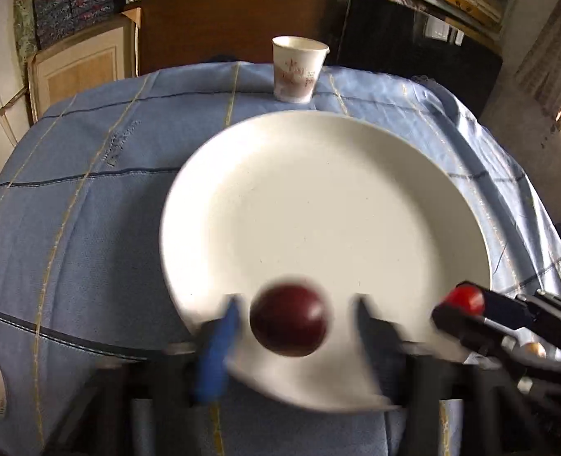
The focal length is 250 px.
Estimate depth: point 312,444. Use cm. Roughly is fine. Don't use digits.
eleven centimetres
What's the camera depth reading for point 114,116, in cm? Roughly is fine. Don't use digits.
twenty-eight centimetres
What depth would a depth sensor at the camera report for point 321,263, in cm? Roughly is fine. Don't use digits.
eighteen centimetres
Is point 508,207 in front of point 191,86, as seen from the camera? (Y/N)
Y
